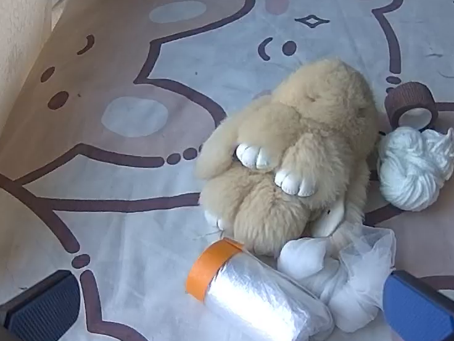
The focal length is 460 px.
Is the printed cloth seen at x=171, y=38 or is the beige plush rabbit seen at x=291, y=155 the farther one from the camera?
printed cloth
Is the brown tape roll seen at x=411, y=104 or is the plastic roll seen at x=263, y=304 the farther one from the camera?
brown tape roll
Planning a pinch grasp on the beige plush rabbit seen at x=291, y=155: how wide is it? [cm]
12.0
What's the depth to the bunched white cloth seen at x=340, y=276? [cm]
27.7
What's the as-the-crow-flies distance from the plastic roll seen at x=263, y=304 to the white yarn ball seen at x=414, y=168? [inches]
5.8
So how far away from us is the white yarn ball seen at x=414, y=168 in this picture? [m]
0.316
